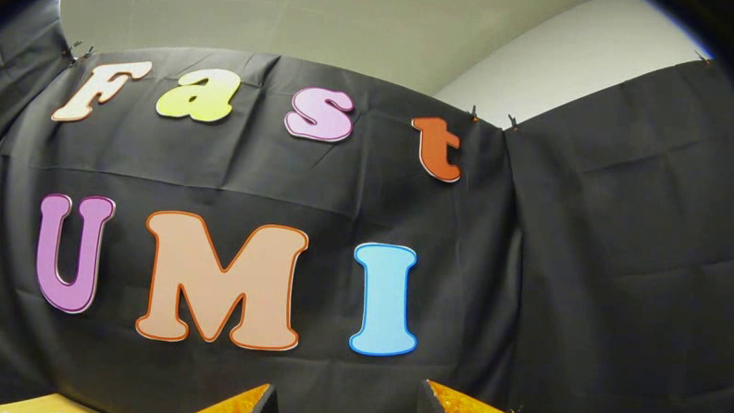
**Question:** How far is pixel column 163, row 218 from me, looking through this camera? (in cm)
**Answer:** 51.9 centimeters

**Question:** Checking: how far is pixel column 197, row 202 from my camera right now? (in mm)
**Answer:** 564 millimeters

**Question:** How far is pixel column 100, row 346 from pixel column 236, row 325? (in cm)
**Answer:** 36.8 centimeters

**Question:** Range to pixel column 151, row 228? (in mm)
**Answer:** 502 millimeters

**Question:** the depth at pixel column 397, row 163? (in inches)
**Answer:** 33.4 inches

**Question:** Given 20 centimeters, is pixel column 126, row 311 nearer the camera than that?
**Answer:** No

